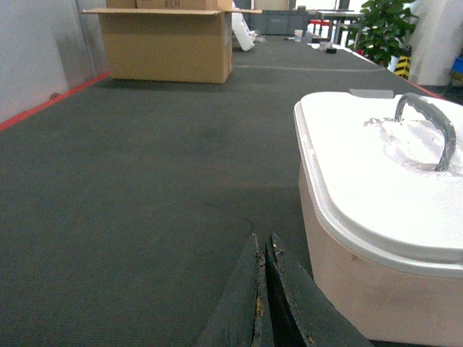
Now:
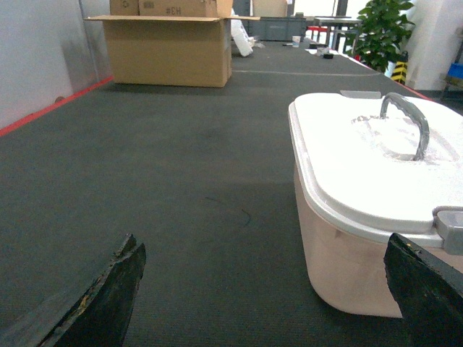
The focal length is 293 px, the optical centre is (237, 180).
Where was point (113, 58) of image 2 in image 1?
[110, 53]
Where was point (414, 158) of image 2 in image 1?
[436, 168]
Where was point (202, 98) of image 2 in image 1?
[202, 95]
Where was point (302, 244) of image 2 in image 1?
[308, 256]
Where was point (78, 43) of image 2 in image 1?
[73, 37]
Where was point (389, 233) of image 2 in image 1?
[416, 263]
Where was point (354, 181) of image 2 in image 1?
[372, 197]
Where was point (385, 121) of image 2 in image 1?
[400, 124]
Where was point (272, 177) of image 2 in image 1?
[275, 180]
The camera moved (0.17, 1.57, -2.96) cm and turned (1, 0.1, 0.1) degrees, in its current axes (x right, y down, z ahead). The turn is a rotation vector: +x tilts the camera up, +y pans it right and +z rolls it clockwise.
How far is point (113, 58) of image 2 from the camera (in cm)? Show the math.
In image 1: (110, 53)
Lens distortion: small
With the camera's turn undone = (110, 53) rotated by (-1, -0.1, -0.1) degrees = (110, 59)
Parallax in x = 110 - 113 = -3 px, too small to triangulate
Estimated depth ≈ 113.0 cm
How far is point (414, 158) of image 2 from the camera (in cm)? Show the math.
In image 1: (436, 168)
Lens distortion: small
With the camera's turn undone = (436, 168) rotated by (-1, -0.1, -0.1) degrees = (435, 173)
Parallax in x = 435 - 414 = 21 px
Pixels from centre = 435 - 237 = 198 px
Depth = (focal length · move right - pixels from centre · move ahead) / parallax = (293 · 0.17 - 198 · (-2.96)) / 21 = (49.81 - (-586.08)) / 21 = 635.89 / 21 = 30.3 cm
